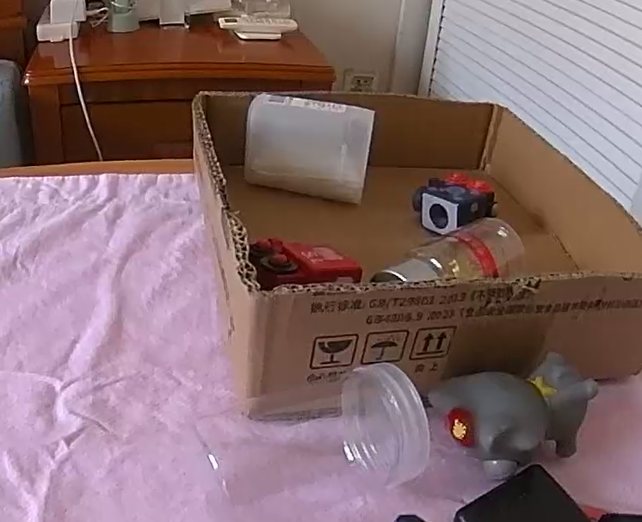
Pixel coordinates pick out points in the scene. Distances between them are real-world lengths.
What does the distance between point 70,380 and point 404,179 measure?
12.04 inches

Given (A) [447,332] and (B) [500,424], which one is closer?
(B) [500,424]

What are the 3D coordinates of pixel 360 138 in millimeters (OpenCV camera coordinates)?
(28, -81, 423)

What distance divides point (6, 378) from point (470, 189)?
311 mm

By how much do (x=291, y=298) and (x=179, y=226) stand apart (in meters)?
0.19

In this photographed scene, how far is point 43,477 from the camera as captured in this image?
246mm

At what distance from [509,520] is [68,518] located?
7.38 inches

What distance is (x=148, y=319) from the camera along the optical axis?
0.34 m

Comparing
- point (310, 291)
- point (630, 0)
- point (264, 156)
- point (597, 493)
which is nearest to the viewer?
point (310, 291)

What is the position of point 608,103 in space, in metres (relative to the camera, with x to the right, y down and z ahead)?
(0.420, -0.236, 0.845)

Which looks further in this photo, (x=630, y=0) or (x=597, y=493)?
(x=630, y=0)

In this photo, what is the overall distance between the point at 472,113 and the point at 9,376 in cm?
40.0

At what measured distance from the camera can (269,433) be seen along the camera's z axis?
28.8cm

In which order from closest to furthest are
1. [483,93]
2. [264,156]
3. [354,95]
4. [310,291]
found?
[310,291] < [264,156] < [354,95] < [483,93]

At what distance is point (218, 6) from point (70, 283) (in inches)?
36.07

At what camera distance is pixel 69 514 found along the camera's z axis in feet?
0.77

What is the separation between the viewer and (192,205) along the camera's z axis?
0.45 metres

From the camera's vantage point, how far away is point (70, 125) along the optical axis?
911 millimetres

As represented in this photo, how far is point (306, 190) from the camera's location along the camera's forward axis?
1.454 ft

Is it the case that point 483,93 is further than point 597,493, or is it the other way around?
point 483,93

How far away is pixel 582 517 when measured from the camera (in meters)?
0.25

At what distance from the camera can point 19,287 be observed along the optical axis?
1.154ft

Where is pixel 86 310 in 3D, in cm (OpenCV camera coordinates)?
(-13.1, 2.6, 34.3)
